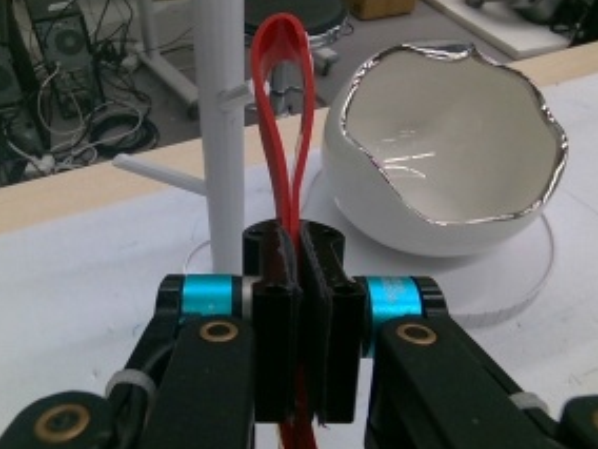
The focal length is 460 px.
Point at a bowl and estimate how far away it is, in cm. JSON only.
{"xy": [443, 148], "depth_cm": 31.6}
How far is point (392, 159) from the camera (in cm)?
31.5
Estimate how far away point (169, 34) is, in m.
2.126
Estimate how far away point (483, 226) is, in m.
0.237
